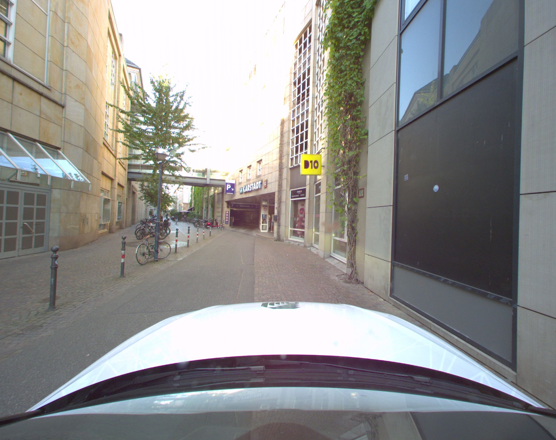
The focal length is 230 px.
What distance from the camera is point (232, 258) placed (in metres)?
8.66

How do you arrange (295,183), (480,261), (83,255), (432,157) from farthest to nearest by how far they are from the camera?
(295,183) → (83,255) → (432,157) → (480,261)

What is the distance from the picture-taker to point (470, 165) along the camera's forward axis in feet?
8.80

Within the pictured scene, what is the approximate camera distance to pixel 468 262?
2.69 m

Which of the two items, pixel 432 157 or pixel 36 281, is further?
pixel 36 281

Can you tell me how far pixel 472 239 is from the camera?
2.62 metres

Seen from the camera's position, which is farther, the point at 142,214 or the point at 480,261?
the point at 142,214

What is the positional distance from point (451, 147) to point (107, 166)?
17490 mm

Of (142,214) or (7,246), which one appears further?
(142,214)

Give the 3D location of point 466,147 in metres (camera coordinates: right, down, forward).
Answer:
(2.24, -0.85, 2.73)

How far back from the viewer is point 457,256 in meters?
2.83

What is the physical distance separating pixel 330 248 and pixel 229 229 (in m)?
18.6

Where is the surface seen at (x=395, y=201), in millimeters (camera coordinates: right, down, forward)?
(2106, -325, 4124)

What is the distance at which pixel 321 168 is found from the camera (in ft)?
30.4

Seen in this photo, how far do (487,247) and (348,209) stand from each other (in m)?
3.56

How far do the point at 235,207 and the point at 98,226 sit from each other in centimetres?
1686

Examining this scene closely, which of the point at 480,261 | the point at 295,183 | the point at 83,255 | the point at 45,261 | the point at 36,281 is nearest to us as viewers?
the point at 480,261

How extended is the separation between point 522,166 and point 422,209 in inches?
53.5

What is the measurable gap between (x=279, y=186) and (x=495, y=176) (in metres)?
12.9

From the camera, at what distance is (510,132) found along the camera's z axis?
7.14 feet

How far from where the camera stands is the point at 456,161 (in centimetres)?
286

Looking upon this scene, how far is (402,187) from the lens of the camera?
13.0ft

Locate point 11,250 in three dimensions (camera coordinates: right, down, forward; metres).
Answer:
(-8.51, 0.97, 7.31)
